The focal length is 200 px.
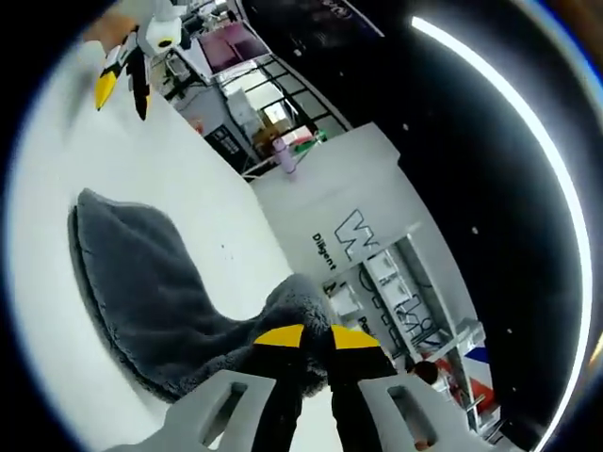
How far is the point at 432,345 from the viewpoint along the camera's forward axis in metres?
2.257

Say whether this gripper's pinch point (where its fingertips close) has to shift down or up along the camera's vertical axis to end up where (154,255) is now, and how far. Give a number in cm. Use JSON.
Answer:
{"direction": "up", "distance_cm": 3.2}

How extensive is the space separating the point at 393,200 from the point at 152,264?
115.09 inches

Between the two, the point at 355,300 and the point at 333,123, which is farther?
the point at 333,123

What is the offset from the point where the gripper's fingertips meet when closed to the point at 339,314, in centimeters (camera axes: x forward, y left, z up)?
(199.2, -28.5, -83.4)

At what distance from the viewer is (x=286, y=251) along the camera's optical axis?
8.954ft

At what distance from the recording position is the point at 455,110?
128.5cm

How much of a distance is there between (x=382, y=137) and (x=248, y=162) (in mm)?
2088

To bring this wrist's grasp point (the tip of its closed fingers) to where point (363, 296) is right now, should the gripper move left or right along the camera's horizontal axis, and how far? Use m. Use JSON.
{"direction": "right", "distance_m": 0.660}

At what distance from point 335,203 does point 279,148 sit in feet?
3.641

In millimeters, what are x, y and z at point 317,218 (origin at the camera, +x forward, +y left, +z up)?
(2758, -51, 228)

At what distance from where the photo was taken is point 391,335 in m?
2.397

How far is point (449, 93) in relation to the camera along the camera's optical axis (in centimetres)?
119.7

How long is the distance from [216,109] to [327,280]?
2.296 meters

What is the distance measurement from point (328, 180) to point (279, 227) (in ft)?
3.149

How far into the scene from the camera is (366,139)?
2.749m

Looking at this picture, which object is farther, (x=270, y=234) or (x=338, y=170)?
(x=338, y=170)

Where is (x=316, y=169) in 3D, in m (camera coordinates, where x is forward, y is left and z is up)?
(2.760, -0.039, 0.955)

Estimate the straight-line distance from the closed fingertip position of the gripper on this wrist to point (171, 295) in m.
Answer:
0.180

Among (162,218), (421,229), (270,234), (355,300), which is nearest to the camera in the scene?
(162,218)

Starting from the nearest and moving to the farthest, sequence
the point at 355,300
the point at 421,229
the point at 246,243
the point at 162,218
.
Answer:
the point at 162,218 < the point at 246,243 < the point at 355,300 < the point at 421,229

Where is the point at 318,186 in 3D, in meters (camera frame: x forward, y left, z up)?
(2.750, -0.078, 0.682)

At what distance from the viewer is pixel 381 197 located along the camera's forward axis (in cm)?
272.0

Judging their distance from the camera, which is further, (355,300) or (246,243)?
(355,300)

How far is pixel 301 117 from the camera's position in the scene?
3.692 m

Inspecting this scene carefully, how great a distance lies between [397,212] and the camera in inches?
105.69

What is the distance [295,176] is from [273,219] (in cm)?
69.2
